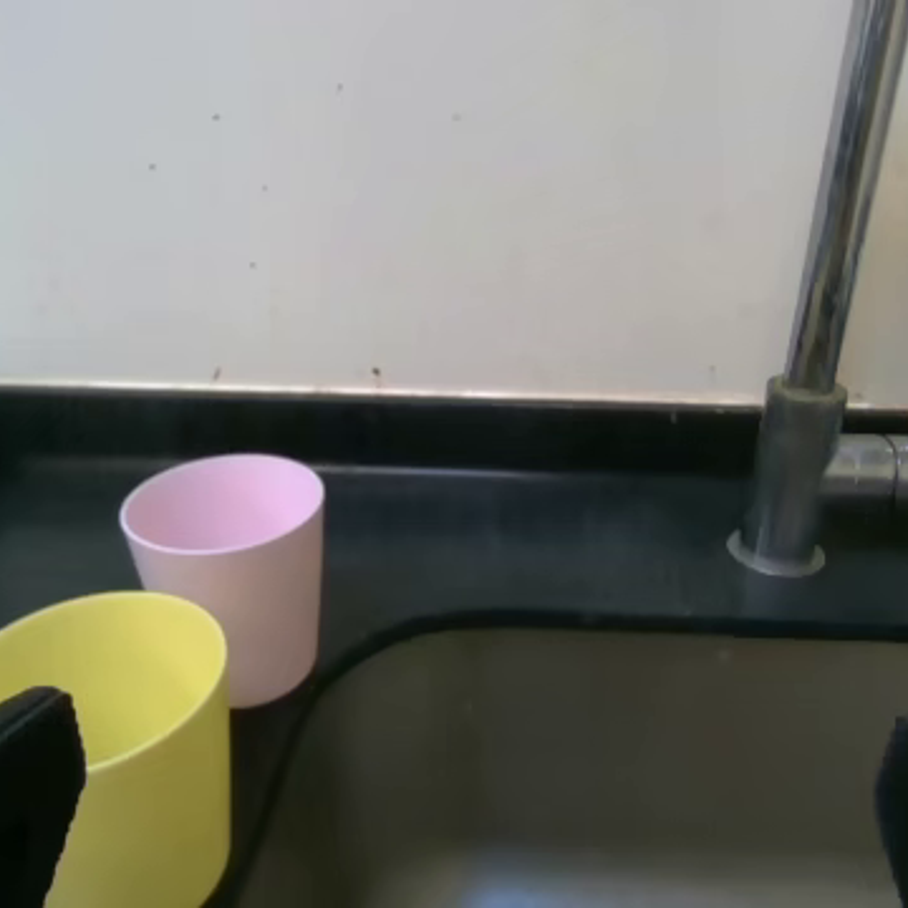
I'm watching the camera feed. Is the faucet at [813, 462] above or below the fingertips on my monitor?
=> In the image, the faucet at [813, 462] is above the fingertips.
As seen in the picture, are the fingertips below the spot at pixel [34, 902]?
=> No.
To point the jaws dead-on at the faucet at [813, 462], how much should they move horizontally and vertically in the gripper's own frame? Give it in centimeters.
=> Go 14.8cm to the right and 11.0cm down.
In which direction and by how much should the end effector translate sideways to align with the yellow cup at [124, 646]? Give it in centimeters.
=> About 11.6cm to the left.
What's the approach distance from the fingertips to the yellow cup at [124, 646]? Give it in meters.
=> 0.124m from the fingertips.
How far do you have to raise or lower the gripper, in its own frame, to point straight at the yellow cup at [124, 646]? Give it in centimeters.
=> It's 9.9cm down.
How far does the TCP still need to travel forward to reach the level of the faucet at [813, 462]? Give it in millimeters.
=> 271mm forward.
